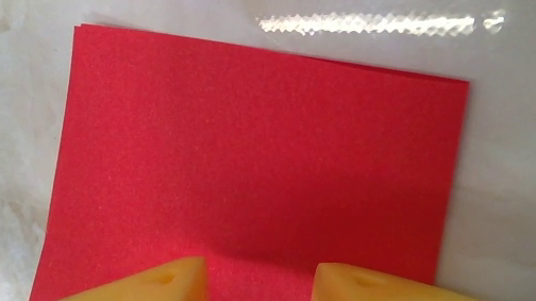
Q1. What do the fingertips have to move, sideways, up/down and forward/back, to reach the red paper sheet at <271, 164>? Report lengths in mm. Reply in plain English.
A1. In the end effector's own frame, reaching the red paper sheet takes a move of 1 millimeter right, 26 millimeters up and 6 millimeters forward.

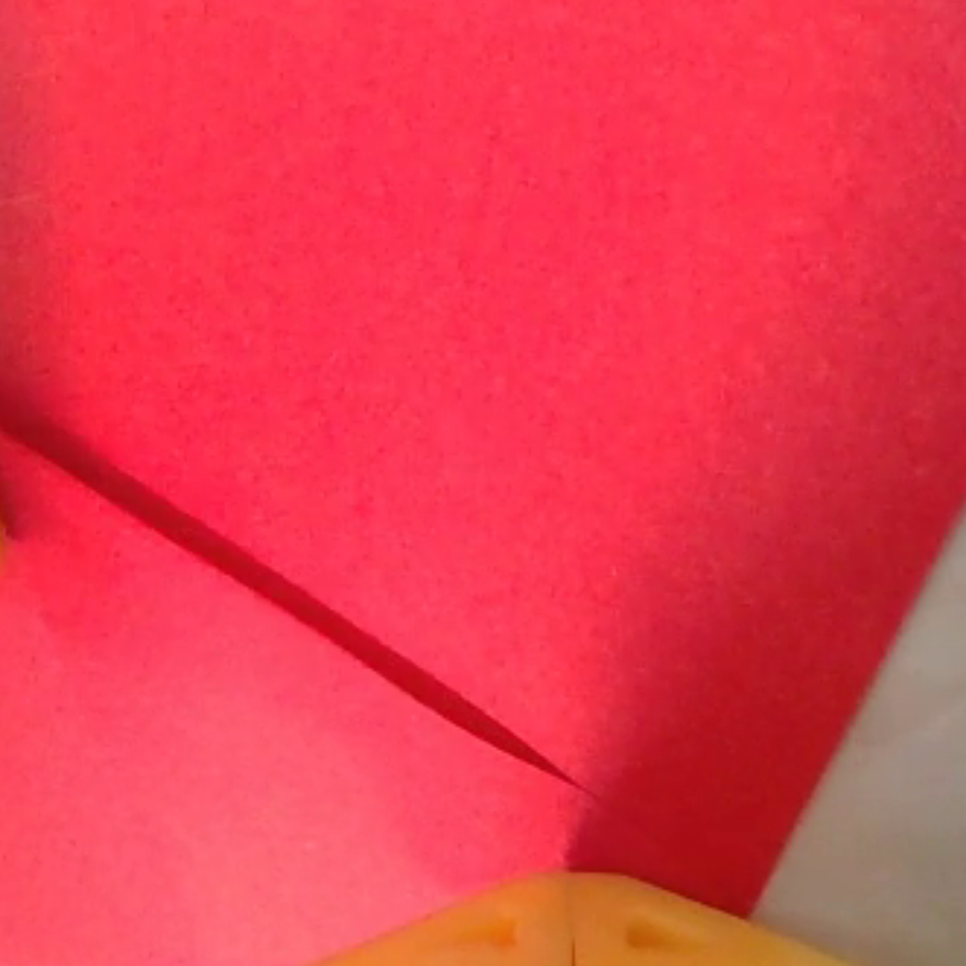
Q2. What do the fingertips have to move, sideways, up/down and forward/back, to reach the red paper at <553, 202>? Report lengths in mm. Reply in plain English.
A2. In the end effector's own frame, reaching the red paper at <553, 202> takes a move of 2 millimeters left, 57 millimeters up and 7 millimeters forward.

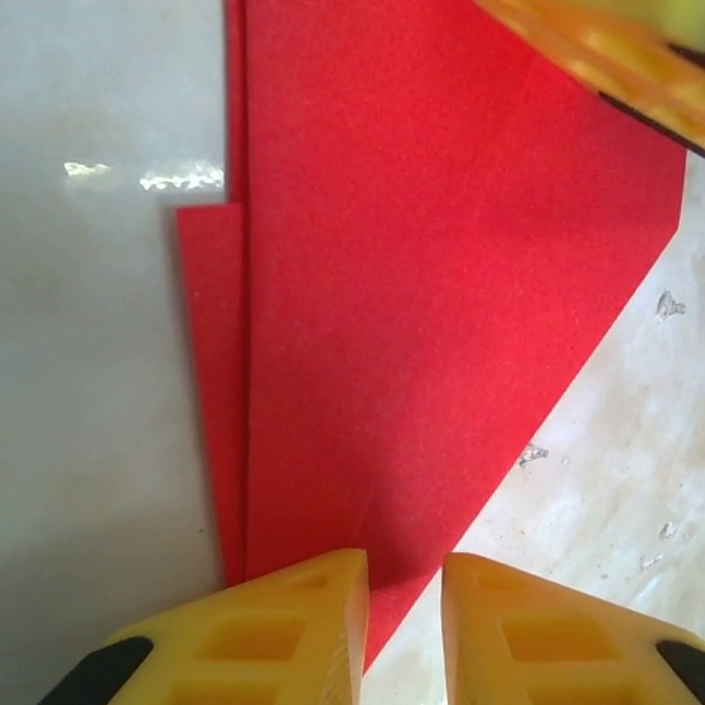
Q3. What do the fingertips have to move, sideways, up/down and forward/back, to reach the red paper at <460, 216>? Report lengths in mm. Reply in plain English.
A3. In the end effector's own frame, reaching the red paper at <460, 216> takes a move of 8 millimeters right, 53 millimeters up and 20 millimeters forward.

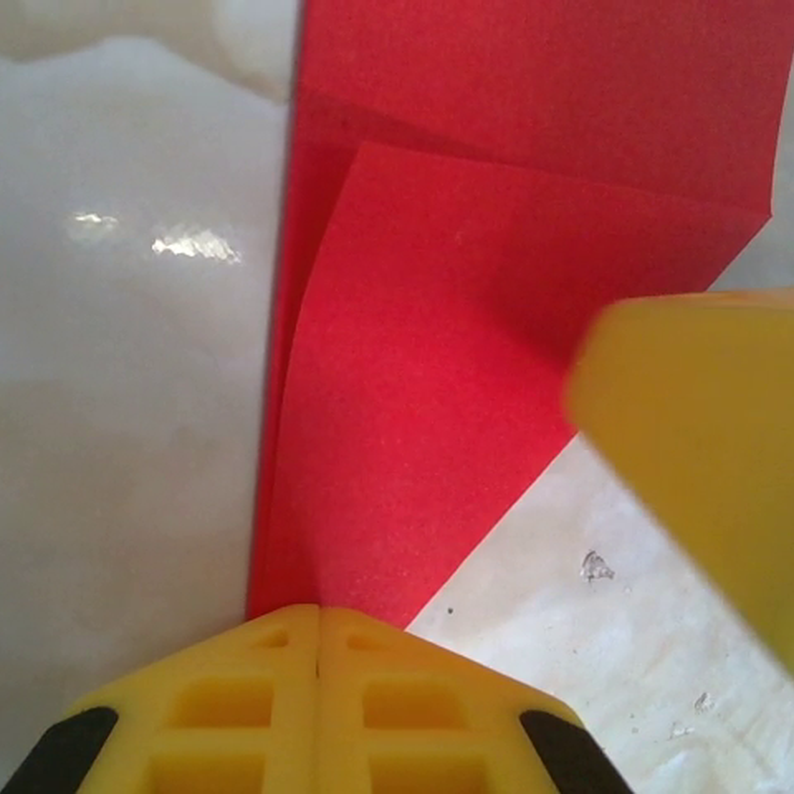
Q4. What do the fingertips have to move, sideways, up/down and forward/back, to reach the red paper sheet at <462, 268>? Report lengths in mm. Reply in plain English.
A4. In the end effector's own frame, reaching the red paper sheet takes a move of 20 millimeters right, 49 millimeters up and 20 millimeters forward.

